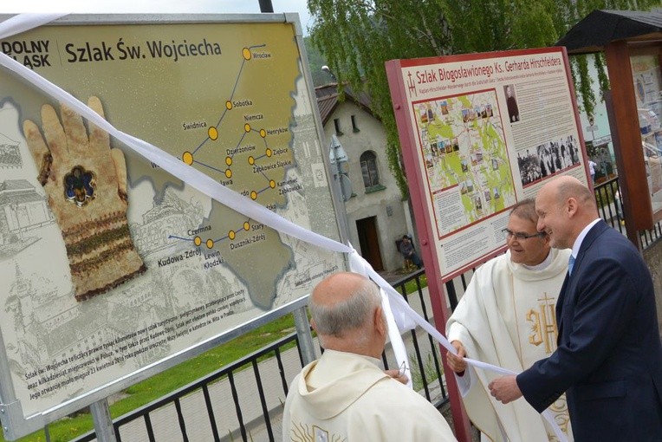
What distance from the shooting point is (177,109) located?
2.92m

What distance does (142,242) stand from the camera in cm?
271

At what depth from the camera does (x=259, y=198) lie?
10.6ft

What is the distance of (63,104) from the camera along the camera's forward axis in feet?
8.23

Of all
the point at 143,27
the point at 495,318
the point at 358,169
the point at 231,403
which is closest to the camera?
the point at 143,27

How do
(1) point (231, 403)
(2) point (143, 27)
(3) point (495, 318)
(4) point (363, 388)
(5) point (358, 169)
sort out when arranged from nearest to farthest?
(4) point (363, 388) < (2) point (143, 27) < (3) point (495, 318) < (1) point (231, 403) < (5) point (358, 169)

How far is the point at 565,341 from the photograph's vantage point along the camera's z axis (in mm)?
3498

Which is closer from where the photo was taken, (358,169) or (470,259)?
(470,259)

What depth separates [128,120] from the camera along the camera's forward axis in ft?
8.98

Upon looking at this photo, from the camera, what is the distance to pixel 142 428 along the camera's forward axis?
53.3ft

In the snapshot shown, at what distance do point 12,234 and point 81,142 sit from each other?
394 mm

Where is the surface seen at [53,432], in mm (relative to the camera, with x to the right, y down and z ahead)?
(-5642, 4304, 16344)

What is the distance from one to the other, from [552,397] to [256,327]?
1411mm

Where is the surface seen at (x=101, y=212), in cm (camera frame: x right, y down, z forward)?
(-74, -3, 259)

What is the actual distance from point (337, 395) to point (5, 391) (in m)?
0.93

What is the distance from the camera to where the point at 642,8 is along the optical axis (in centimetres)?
2156

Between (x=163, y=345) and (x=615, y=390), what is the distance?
1.89 meters

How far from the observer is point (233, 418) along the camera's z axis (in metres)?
13.9

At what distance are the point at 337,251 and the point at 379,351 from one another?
118cm

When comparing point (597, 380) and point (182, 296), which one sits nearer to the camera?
point (182, 296)

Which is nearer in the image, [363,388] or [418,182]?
[363,388]

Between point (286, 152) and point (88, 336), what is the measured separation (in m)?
1.25

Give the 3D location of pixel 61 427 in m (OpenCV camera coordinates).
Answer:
(-5.53, 4.25, 16.53)
